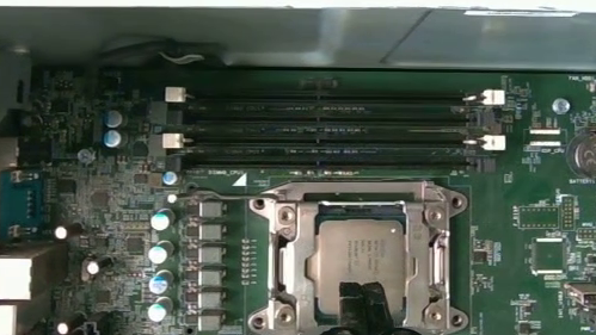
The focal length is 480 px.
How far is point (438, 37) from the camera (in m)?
0.161
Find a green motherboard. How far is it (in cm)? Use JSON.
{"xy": [544, 225], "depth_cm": 22.8}
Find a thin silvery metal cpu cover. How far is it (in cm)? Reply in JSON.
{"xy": [283, 264], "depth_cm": 21.8}
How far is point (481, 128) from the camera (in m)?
0.218
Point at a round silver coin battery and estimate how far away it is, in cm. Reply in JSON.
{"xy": [591, 154], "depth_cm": 22.5}
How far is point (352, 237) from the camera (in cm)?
21.6
